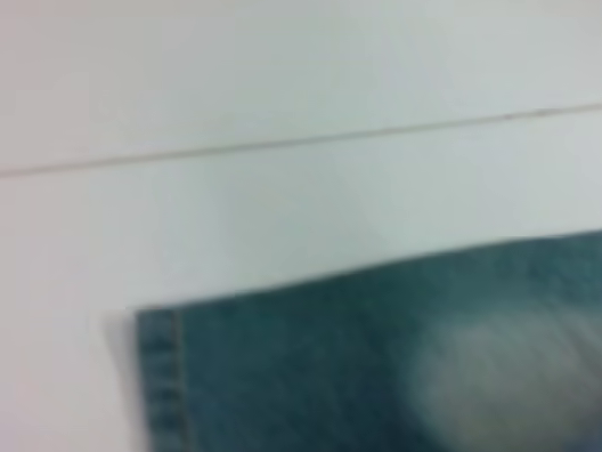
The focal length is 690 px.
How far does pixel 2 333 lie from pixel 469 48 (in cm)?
38.1

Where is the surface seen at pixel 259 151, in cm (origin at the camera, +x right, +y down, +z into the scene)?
(-2.3, -4.2, 39.0)

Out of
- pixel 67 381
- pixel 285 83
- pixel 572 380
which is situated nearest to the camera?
pixel 67 381

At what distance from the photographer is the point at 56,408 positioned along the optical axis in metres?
0.275

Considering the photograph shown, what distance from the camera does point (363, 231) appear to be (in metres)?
0.374

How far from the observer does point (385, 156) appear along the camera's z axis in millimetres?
417

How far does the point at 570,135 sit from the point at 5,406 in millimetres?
393

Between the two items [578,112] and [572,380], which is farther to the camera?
[578,112]

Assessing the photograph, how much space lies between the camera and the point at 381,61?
0.477 metres

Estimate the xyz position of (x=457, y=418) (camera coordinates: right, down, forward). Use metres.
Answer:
(0.073, 0.089, 0.325)

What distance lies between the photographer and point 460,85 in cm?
48.6

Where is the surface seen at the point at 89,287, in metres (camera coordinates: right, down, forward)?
(-0.094, 0.027, 0.310)

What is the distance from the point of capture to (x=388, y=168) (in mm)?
411

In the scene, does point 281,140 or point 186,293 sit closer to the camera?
point 186,293

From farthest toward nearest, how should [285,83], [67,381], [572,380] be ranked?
[285,83], [572,380], [67,381]

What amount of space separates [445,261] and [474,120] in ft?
0.434

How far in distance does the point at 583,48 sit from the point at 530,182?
192 mm

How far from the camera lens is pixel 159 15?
0.440 meters

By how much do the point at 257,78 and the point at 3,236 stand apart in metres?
0.184

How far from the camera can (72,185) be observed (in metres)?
0.341

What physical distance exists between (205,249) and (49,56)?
0.151m

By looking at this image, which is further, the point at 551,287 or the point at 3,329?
the point at 551,287

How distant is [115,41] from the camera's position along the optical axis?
1.357ft
